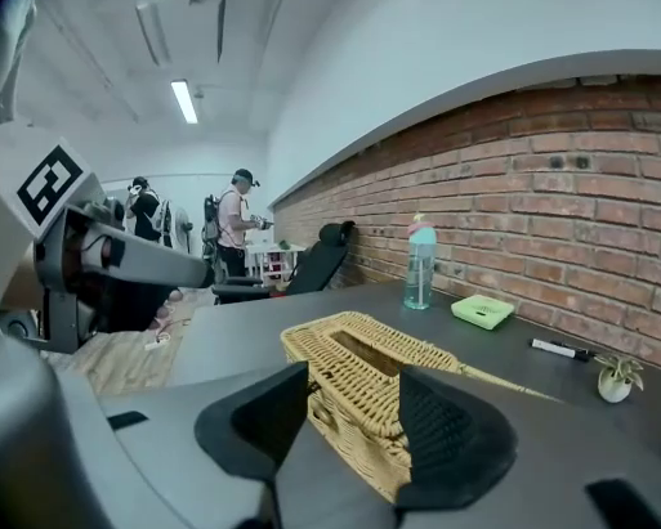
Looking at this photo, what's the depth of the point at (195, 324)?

approximately 44.9 centimetres

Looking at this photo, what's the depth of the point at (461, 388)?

approximately 5.7 centimetres

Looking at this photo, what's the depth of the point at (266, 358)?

approximately 33.4 centimetres

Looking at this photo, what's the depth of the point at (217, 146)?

approximately 365.4 centimetres

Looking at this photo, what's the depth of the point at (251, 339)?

approximately 39.8 centimetres

